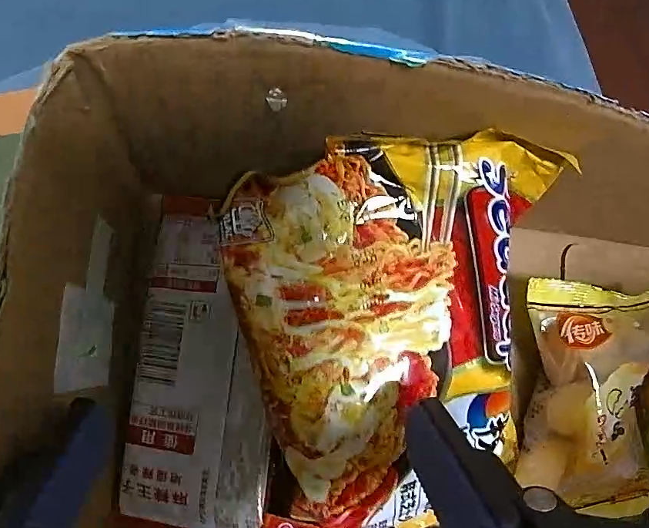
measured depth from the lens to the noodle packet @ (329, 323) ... 12 centimetres.
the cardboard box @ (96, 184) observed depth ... 12 centimetres.
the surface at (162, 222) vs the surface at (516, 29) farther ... The surface at (516, 29).
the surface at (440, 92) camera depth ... 11 centimetres.
